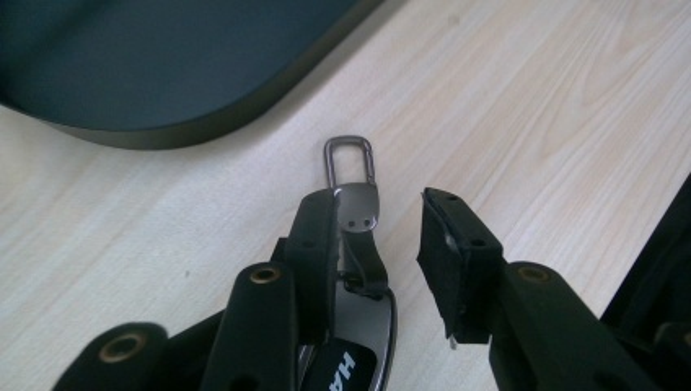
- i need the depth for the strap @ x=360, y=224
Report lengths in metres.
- 0.143 m.
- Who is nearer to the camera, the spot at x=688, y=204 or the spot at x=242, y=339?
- The spot at x=242, y=339.
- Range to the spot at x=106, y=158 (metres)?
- 0.143 m.
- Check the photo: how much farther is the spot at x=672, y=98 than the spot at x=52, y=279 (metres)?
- 0.061 m.
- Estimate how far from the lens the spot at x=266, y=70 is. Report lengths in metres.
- 0.158 m.
